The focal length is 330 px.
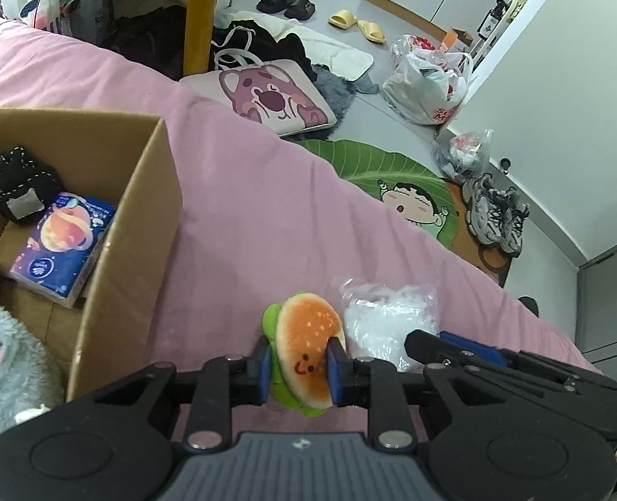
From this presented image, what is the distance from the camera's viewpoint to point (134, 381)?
0.08 m

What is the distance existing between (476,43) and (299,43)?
0.78 m

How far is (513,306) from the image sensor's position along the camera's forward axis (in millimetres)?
261

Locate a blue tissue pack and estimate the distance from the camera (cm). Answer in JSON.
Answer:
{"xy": [64, 247], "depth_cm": 15.5}

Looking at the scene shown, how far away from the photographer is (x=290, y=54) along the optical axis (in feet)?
3.08

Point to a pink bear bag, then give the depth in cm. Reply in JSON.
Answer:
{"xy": [269, 98], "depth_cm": 79.3}

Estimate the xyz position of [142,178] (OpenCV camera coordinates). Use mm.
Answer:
(-72, -32, 127)

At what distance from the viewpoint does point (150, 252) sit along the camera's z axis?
0.493 ft

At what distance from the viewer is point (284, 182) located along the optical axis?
243mm

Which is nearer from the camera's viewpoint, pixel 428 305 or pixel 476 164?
pixel 428 305

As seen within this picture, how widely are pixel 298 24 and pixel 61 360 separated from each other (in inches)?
59.35

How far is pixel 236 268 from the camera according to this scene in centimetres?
20.8

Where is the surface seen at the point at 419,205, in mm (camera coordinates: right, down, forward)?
(324, -135, 911)

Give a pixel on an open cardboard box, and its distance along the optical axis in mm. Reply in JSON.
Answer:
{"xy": [147, 220], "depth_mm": 140}

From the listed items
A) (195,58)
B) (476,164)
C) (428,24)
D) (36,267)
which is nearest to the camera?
(36,267)

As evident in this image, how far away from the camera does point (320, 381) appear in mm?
129

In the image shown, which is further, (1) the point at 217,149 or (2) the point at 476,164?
(2) the point at 476,164

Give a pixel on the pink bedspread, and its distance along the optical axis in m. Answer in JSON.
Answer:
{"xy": [238, 203], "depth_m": 0.228}

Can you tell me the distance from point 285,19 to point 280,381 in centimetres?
159.5

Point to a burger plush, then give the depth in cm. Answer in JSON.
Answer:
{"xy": [308, 325], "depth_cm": 13.7}

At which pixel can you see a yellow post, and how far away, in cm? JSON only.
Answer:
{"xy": [201, 24], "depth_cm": 64.1}

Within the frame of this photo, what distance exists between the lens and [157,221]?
0.509ft

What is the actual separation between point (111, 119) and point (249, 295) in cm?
13.4
